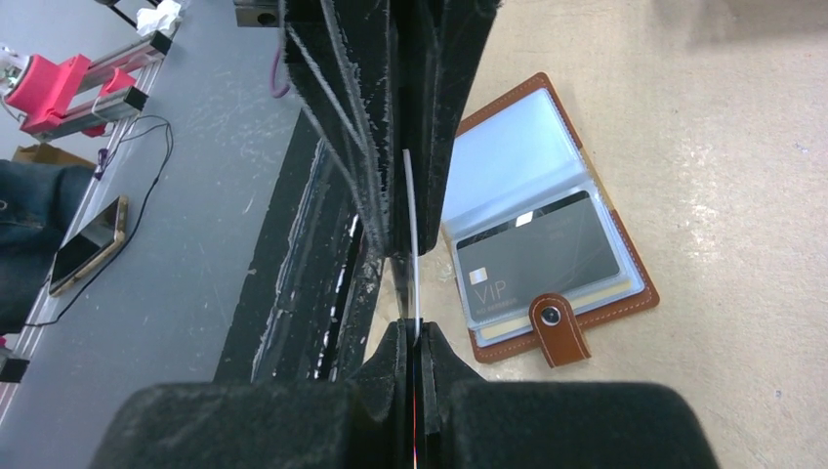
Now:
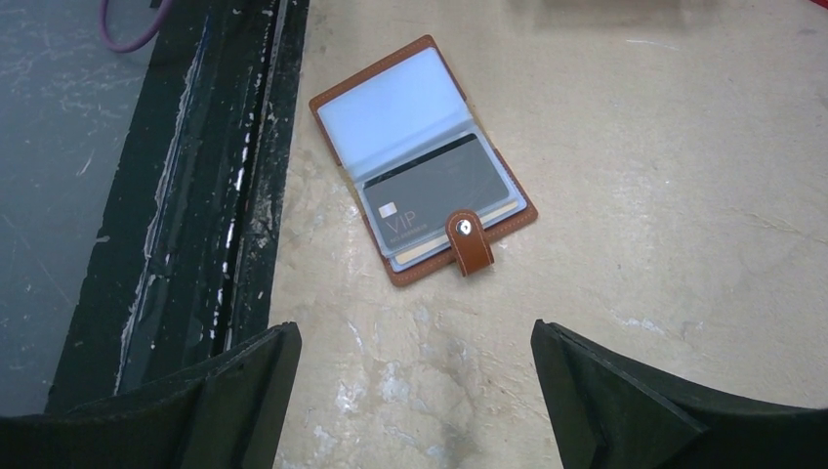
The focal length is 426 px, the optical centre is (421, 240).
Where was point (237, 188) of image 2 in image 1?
[351, 234]
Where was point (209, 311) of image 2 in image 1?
[316, 351]
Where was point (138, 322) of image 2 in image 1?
[266, 351]
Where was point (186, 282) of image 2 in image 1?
[302, 321]
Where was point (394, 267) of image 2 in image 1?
[479, 341]
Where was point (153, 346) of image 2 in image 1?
[275, 374]
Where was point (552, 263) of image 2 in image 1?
[672, 369]
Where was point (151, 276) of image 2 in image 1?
[279, 310]
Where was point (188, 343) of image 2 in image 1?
[299, 377]
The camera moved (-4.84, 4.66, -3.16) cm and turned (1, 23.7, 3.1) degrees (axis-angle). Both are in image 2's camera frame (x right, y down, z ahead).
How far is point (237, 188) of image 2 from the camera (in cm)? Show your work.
Same point in image 1: (351, 234)
Lens distortion: small
Corrected for the turn = (351, 234) rotated by (-1, -23.7, -3.1) degrees = (144, 251)
Disparity in x = 144 - 237 = -93 px
Pixels from centre = 144 - 421 = -277 px
Depth = (focal length · move right - pixels from centre · move ahead) / disparity = (426 · (-4.84) - (-277) · (-3.16)) / (-93) = (-2061.84 - 875.32) / (-93) = -2937.16 / (-93) = 31.6 cm
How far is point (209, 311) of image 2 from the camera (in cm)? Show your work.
Same point in image 1: (316, 351)
Lens distortion: small
Corrected for the turn = (316, 351) rotated by (-1, -23.7, -3.1) degrees = (101, 397)
Disparity in x = 101 - 209 = -108 px
Pixels from centre = 101 - 421 = -320 px
Depth = (focal length · move right - pixels from centre · move ahead) / disparity = (426 · (-4.84) - (-320) · (-3.16)) / (-108) = (-2061.84 - 1011.2) / (-108) = -3073.04 / (-108) = 28.5 cm
